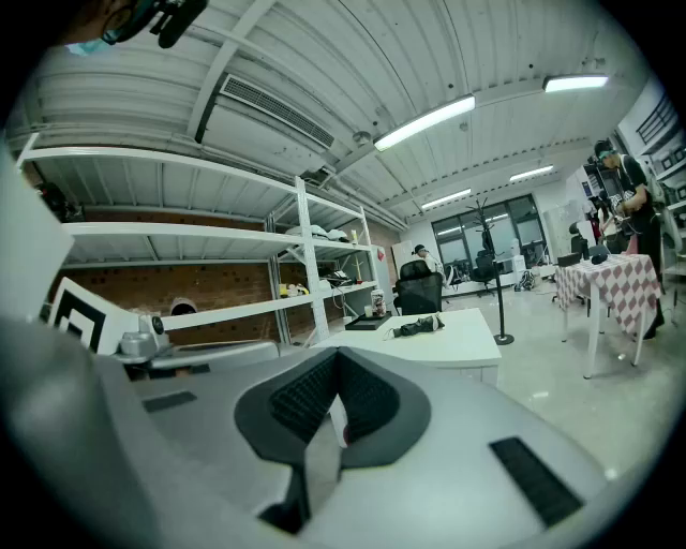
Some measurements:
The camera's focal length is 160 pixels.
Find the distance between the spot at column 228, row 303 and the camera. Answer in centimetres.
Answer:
121.6
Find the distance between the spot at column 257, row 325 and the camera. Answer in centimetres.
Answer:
137.8
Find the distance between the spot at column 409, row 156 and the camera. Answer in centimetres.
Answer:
225.4
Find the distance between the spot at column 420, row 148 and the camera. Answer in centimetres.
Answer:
208.0
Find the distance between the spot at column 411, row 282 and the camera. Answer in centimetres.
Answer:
168.6
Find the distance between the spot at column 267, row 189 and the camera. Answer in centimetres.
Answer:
110.3
